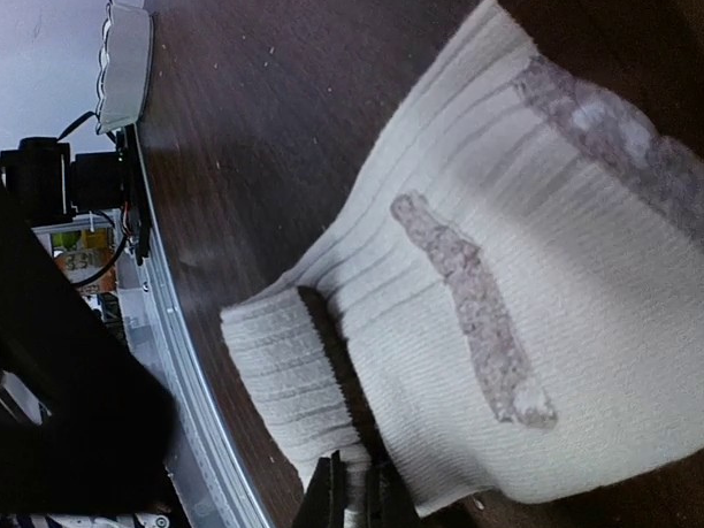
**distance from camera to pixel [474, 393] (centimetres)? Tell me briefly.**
From where the picture was taken, pixel [474, 393] is about 6.2 cm away.

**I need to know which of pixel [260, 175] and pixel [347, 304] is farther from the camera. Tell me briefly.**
Given pixel [260, 175] and pixel [347, 304], the farther one from the lens is pixel [260, 175].

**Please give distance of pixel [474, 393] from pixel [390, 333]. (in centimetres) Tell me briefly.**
The distance from pixel [474, 393] to pixel [390, 333] is 2.2 cm.

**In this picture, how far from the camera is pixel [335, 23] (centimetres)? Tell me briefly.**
The distance between the lens and pixel [335, 23] is 9.0 cm.

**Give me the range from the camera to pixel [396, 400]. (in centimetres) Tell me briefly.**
In this image, the depth of pixel [396, 400] is roughly 7.7 cm.

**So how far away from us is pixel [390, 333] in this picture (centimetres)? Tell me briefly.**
Pixel [390, 333] lies at roughly 7.8 cm from the camera.

